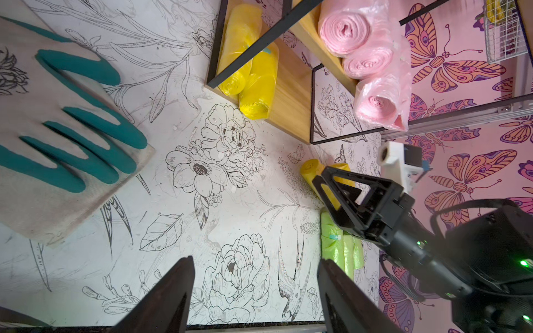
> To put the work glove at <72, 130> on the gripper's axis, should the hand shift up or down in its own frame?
Shift up.
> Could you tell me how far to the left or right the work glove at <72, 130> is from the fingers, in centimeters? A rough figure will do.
It's 17 cm to the left.
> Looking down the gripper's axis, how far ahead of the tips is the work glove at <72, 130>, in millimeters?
Around 103 mm forward.
